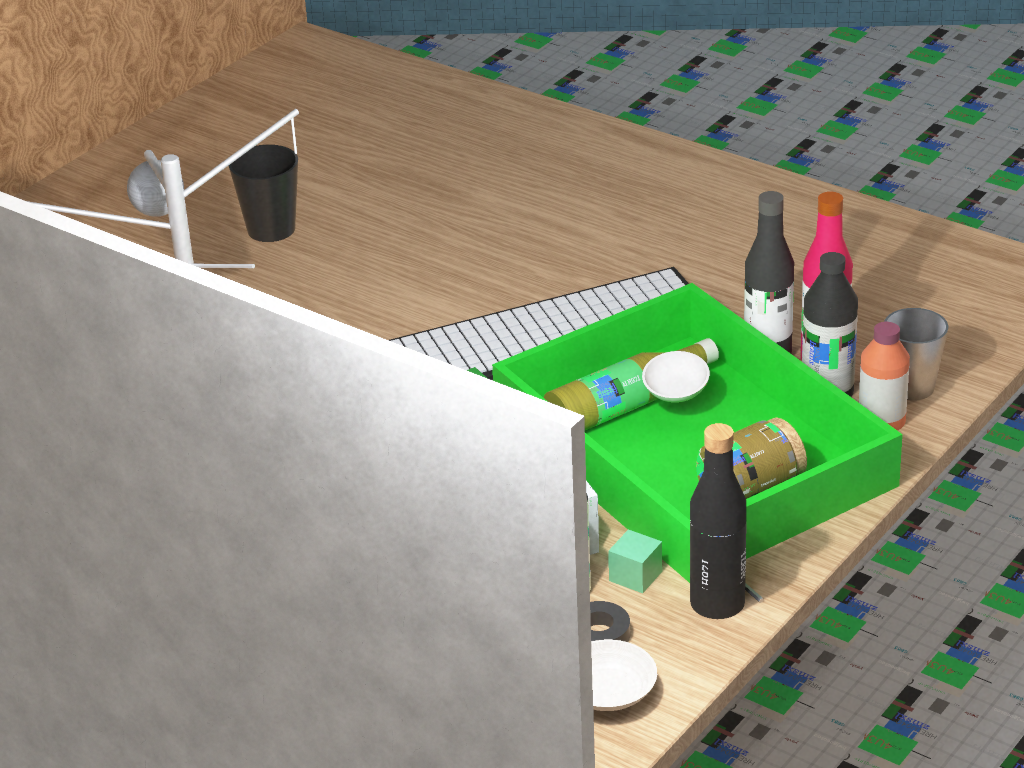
Question: Ranking the spot at pixel <304, 414> and the cube located at <635, 561> by distance from the camera, which comes out farther? Tell me briefly.
Answer: Probably the cube located at <635, 561>.

Question: depth of the spot at pixel <154, 442>
Tell me briefly.
Answer: 8.1 ft.

Question: How far back from the lens is the bowl located at <675, 376>? Tell me briefly.
Answer: Roughly 9.6 ft.

Question: Calculate the distance from the bottle located at <831, 324> to the cube located at <635, 561>. Tell me briefly.
Answer: Roughly 1.4 ft.

